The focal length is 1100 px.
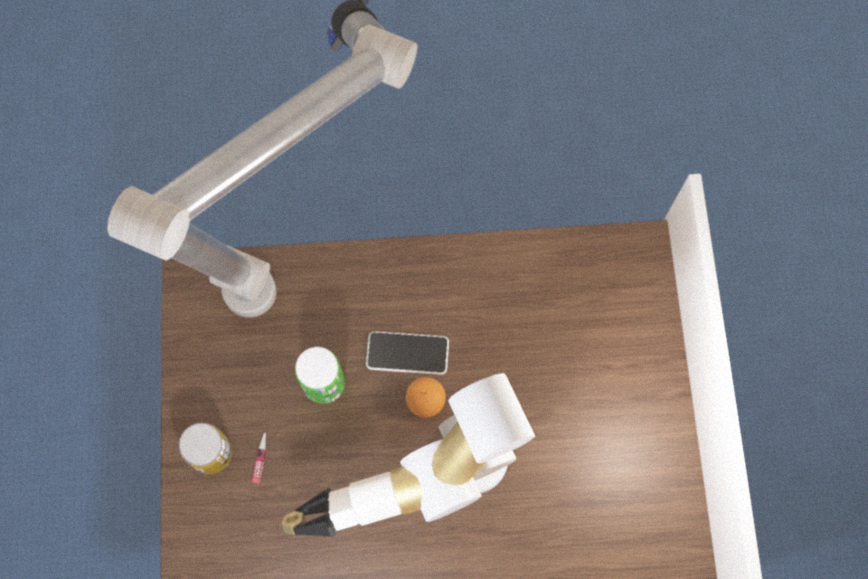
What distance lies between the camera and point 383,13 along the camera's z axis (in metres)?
3.144

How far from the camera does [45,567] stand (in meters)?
2.692

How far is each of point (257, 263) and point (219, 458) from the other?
34.0 cm

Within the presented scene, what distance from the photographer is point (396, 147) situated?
3.021m

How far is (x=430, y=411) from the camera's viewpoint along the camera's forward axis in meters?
1.944

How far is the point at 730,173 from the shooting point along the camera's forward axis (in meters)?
2.999

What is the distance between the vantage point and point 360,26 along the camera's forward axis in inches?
68.82

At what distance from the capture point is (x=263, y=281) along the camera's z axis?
196.2 centimetres

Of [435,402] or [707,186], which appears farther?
[707,186]

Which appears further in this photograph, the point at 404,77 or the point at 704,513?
the point at 704,513

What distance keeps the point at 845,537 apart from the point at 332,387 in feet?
4.934

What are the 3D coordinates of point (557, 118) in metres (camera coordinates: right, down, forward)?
(0.341, -0.473, 3.048)

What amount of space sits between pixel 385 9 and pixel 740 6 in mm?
1012

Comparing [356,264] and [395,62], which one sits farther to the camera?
[356,264]

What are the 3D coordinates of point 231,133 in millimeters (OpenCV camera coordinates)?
(-556, -429, 3034)

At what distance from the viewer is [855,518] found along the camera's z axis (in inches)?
107.36

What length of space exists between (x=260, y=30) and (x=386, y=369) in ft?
4.854
